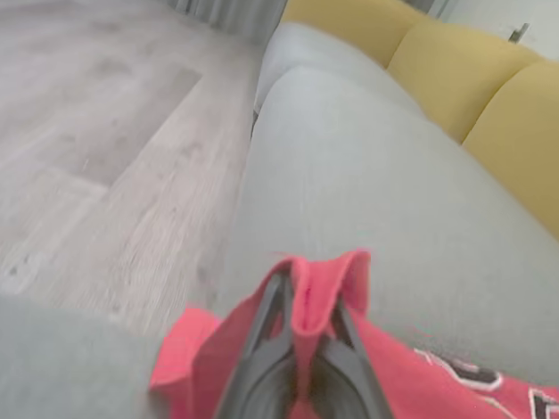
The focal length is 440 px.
Query: From this vantage point, how far off is pixel <26, 364>?
Result: 16.1 cm, roughly.
Query: Camera-wise, pixel <456, 152> or pixel <494, 290>, which is closer?
Result: Closer: pixel <494, 290>
Query: Could you estimate how far pixel <448, 257> is from the camera?
Result: Roughly 46.2 cm.
Query: How far is pixel <528, 228> away from pixel <28, 111>?
Result: I get 114.3 cm.
Query: Give the depth of pixel <298, 4> relative to the camera.
Result: I'd say 243.7 cm.
Query: If you measured straight from pixel <26, 364> to pixel <456, 152> with a ruler, what would you get?
Result: 99.6 cm
Query: For the log: distance between pixel <298, 4> and pixel <448, 257>?
Result: I get 228.6 cm.
Query: Find which of pixel <28, 111> and pixel <528, 228> lies farther from the camera.
Result: I'd go with pixel <28, 111>.
